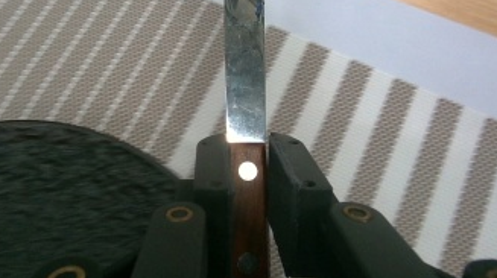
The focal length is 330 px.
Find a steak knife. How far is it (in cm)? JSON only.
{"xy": [245, 60], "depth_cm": 9.7}
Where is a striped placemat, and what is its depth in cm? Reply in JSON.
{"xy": [382, 143], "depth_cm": 15.3}
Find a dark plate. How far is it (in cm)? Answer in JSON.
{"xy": [9, 204], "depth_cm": 13.6}
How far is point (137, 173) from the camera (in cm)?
13.1
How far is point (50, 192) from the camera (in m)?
0.136
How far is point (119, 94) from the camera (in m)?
0.164
